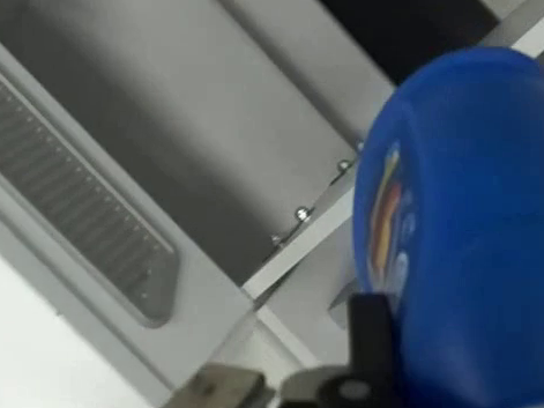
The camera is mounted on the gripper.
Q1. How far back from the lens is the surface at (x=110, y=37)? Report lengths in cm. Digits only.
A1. 60.1

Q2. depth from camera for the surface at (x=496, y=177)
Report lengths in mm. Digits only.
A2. 151

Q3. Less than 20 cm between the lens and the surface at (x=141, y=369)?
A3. no

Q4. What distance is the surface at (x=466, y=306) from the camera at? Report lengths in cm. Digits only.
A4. 13.2

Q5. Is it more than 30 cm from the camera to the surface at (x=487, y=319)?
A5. no

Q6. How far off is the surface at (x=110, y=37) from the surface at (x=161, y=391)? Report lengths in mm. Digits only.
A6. 326

